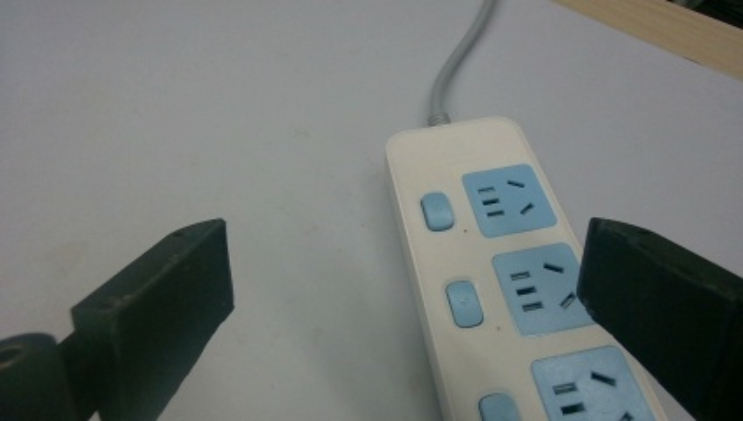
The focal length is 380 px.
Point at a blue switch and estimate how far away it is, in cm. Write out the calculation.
Location: (435, 202)
Endpoints: (431, 194), (444, 231)
Apparent size = sqrt((444 - 431)^2 + (231 - 194)^2) = 39 px
Actual size: about 1.8 cm
Depth = focal length * actual size / apparent size = 380 * 1.8 / 39 = 17.5 cm
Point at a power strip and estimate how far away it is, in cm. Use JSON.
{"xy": [530, 363], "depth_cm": 13.6}
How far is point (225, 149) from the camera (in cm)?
23.5
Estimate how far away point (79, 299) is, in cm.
18.9
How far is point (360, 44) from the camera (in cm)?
28.1
